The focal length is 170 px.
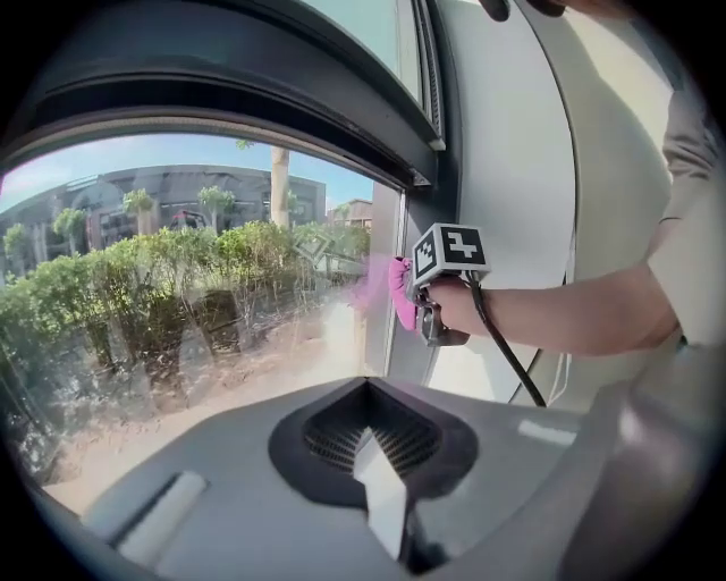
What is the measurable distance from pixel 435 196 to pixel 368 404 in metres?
0.41

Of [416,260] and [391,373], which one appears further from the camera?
[391,373]

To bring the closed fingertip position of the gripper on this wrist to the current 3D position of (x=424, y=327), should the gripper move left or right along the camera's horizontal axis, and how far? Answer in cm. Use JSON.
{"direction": "right", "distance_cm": 8.4}

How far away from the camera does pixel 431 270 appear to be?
0.20 meters

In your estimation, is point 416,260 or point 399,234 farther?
point 399,234

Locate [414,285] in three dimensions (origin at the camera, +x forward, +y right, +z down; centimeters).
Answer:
(23.7, 7.0, -1.0)

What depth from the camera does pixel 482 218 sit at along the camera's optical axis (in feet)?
1.02

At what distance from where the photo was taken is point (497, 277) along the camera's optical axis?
320 millimetres

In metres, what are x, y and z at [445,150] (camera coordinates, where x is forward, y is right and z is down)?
(0.289, 0.175, -0.311)

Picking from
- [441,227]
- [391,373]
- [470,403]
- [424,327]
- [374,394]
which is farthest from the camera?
[391,373]

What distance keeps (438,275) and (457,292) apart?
0.03m

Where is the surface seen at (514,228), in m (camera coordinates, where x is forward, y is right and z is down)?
(0.275, 0.309, -0.132)

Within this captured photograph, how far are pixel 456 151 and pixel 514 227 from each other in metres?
0.21

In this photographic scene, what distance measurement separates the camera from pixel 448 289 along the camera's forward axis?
0.676ft

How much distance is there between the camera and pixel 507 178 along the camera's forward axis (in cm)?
25.5

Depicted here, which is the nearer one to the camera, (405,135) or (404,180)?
(405,135)

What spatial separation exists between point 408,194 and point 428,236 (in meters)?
0.23

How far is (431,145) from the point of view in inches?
10.60

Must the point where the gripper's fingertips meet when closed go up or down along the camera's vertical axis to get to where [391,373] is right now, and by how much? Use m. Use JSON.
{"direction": "down", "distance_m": 0.216}

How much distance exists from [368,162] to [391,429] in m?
0.33

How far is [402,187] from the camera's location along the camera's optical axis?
0.35 meters

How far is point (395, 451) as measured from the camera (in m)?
0.08

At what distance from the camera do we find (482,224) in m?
0.32

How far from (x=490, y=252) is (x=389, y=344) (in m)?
0.36

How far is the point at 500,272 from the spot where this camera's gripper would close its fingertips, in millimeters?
364

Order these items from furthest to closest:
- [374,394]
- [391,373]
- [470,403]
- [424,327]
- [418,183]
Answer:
[391,373]
[418,183]
[424,327]
[374,394]
[470,403]

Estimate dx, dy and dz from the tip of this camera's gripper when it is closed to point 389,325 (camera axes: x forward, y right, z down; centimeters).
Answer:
(37.4, 6.3, 4.1)
